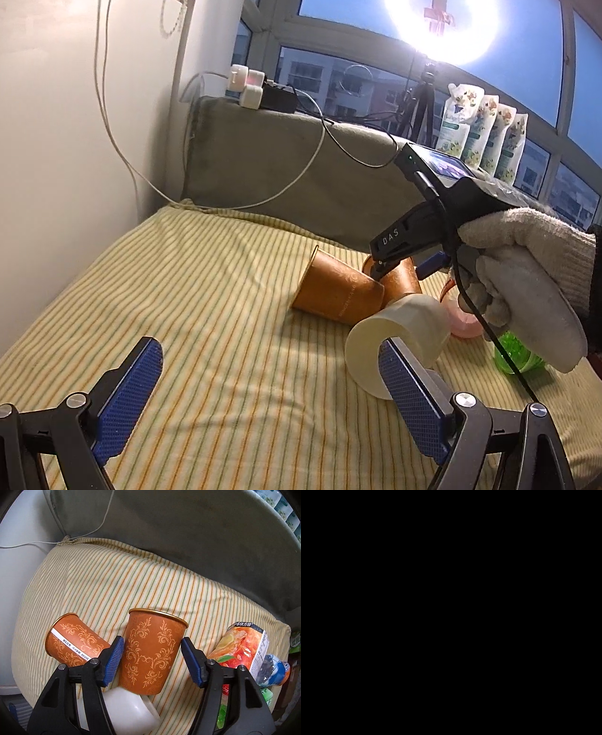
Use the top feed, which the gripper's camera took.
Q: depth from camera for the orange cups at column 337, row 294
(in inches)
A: Roughly 10.7in.
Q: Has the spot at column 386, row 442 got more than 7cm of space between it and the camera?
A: Yes.
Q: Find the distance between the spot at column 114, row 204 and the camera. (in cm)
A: Roughly 36.8cm.
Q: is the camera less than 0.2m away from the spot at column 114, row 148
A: No.
